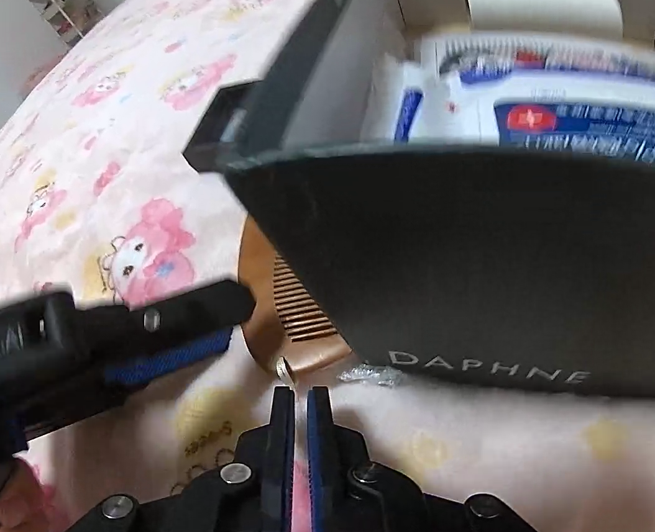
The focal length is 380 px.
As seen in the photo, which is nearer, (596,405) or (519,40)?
(596,405)

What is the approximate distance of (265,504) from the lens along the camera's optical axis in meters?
0.07

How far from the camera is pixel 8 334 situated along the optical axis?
0.201ft

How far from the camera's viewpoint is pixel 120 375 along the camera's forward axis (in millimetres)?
98

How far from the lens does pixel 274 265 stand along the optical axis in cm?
14.4

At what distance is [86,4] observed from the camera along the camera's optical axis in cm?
168.2

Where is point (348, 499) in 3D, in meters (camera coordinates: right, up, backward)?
(0.005, -0.048, -0.069)

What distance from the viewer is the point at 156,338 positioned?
99mm

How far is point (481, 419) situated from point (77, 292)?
216 mm

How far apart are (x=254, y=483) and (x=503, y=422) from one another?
0.253 feet

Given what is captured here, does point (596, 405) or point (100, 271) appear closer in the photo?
point (596, 405)

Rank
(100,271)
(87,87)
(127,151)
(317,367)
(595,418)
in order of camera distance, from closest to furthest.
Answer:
(595,418), (317,367), (100,271), (127,151), (87,87)

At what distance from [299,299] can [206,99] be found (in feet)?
0.64

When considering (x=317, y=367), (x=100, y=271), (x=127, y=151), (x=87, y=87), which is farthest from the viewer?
(x=87, y=87)

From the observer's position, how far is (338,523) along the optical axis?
0.06 m

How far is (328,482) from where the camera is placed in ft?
0.24

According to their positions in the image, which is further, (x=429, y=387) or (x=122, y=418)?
(x=122, y=418)

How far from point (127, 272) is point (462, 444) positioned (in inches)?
6.96

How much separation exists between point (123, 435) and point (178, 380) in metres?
0.04

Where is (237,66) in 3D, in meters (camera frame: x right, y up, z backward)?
(-0.067, 0.159, -0.267)

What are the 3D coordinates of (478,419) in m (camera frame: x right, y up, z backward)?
(0.048, -0.047, -0.106)

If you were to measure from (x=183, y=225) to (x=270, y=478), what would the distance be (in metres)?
0.15

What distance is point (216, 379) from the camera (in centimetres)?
13.7
